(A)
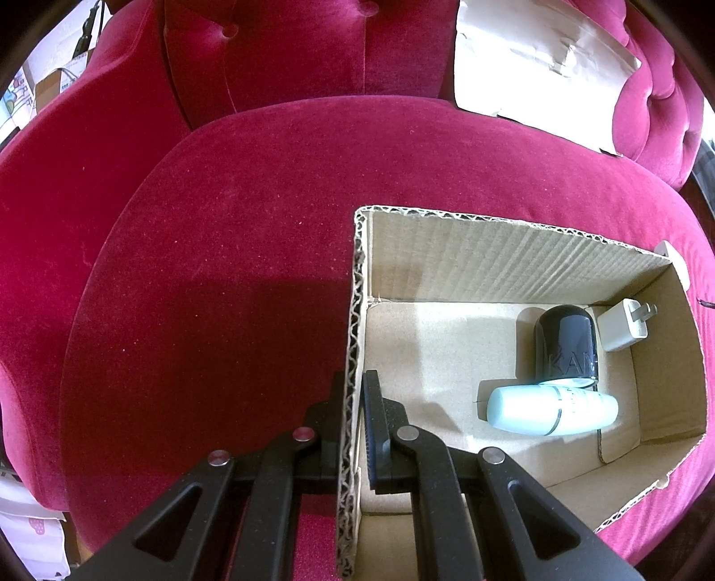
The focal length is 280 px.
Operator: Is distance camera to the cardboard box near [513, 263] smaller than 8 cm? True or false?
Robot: False.
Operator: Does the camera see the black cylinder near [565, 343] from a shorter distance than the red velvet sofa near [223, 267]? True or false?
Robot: True.
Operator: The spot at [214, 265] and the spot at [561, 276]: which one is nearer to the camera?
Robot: spot at [561, 276]
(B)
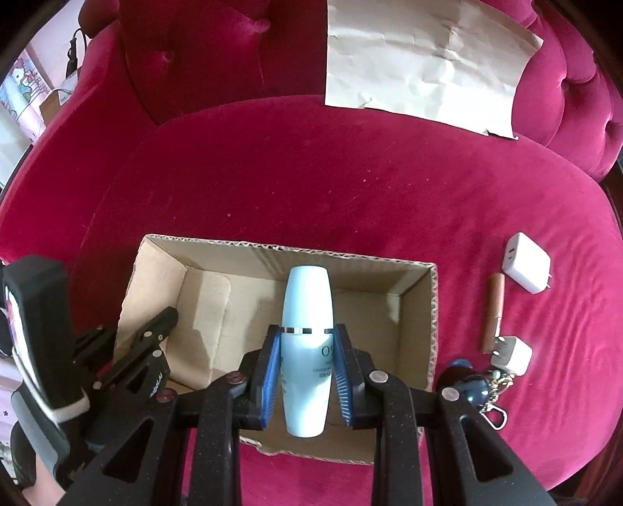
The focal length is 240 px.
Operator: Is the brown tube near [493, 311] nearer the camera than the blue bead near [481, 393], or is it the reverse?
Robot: blue bead
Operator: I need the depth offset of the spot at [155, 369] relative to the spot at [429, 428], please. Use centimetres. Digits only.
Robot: 6.5
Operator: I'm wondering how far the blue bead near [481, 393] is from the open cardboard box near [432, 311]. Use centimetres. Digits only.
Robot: 8.9
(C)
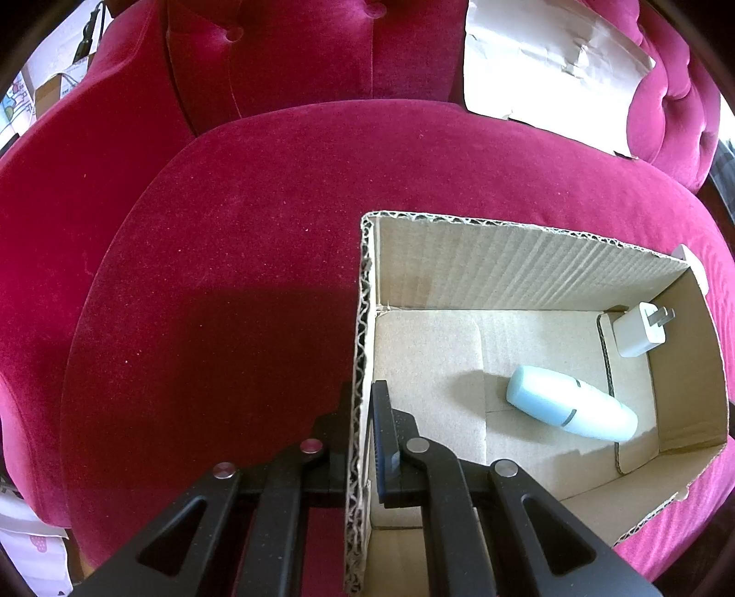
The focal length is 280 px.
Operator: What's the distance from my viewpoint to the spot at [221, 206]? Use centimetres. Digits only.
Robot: 20.5
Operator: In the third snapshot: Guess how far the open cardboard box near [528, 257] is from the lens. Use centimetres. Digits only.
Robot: 10.8
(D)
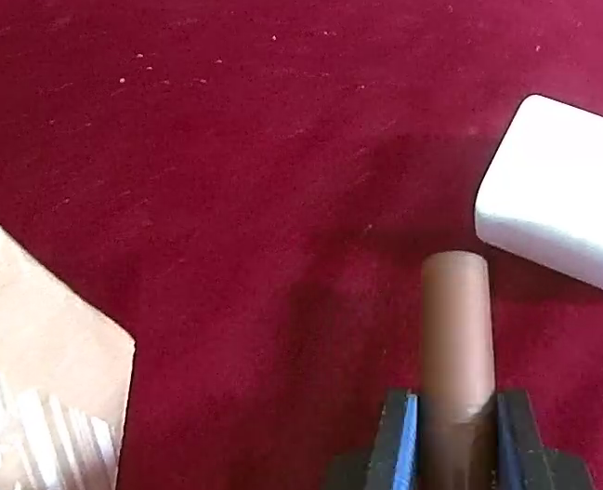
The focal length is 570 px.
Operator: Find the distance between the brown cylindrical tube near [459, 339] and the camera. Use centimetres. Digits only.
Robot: 11.4
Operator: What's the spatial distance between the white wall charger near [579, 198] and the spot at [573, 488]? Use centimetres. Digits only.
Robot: 7.9
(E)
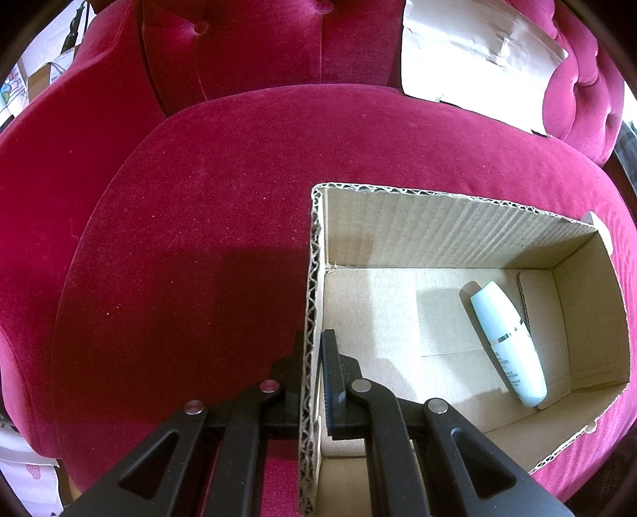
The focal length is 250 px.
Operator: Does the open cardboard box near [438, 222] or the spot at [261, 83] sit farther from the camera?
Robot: spot at [261, 83]
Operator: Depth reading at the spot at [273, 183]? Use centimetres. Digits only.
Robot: 19.3
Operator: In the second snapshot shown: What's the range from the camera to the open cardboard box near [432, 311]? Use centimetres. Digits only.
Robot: 11.7
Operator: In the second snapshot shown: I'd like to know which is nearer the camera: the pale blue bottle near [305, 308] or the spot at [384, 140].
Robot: pale blue bottle near [305, 308]
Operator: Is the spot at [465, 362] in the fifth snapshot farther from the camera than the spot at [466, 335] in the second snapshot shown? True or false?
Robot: False.
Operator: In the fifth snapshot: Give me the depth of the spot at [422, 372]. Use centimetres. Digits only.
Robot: 11.5
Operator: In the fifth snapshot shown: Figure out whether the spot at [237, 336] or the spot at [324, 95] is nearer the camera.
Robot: spot at [237, 336]
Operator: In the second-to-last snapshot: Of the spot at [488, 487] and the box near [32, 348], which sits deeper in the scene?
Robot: box near [32, 348]
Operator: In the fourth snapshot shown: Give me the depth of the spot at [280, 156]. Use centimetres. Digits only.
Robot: 19.4
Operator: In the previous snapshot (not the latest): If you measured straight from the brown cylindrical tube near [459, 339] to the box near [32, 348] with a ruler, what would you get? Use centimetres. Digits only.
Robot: 10.0
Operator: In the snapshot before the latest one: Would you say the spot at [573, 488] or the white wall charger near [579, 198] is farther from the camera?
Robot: white wall charger near [579, 198]
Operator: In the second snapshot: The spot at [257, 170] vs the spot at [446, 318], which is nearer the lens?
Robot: spot at [446, 318]
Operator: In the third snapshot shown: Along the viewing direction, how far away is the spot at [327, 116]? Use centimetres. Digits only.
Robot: 26.4
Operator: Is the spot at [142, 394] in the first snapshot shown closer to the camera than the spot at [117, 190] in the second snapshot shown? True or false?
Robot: True.
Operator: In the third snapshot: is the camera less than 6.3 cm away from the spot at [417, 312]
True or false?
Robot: False.
